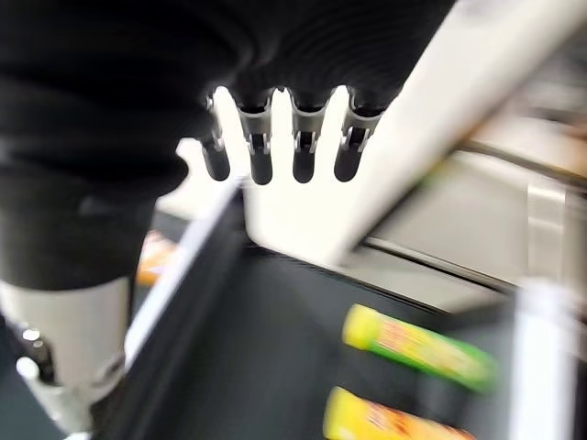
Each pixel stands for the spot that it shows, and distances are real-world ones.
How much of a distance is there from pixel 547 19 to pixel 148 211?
1.016ft

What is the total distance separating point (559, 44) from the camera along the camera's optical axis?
0.216m

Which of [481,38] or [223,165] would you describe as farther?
[481,38]

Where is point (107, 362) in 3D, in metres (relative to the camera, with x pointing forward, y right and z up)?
(0.077, -0.046, -0.034)

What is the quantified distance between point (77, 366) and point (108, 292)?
0.076 ft

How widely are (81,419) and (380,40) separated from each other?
12.4cm

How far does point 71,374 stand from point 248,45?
8.7 centimetres

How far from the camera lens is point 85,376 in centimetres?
7.5

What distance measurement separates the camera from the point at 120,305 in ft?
0.237

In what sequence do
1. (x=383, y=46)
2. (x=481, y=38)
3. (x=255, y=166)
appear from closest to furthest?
(x=383, y=46) → (x=255, y=166) → (x=481, y=38)

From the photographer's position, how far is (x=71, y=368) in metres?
0.073

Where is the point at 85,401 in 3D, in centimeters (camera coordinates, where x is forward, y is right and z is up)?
(7.9, -5.3, -4.6)

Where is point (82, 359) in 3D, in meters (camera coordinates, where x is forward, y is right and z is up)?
(0.073, -0.050, -0.032)

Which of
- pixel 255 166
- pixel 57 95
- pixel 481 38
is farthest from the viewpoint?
pixel 481 38

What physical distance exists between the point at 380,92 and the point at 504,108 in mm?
276

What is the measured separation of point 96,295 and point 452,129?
1.095ft

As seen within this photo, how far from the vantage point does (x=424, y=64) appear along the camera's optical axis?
26.1 centimetres

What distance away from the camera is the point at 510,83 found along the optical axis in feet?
0.809

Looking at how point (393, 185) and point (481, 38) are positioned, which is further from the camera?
point (393, 185)

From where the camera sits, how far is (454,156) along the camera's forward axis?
14.46 inches

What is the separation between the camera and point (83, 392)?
77 mm

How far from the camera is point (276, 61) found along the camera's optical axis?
0.067 meters

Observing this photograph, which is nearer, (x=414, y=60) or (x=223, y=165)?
(x=414, y=60)
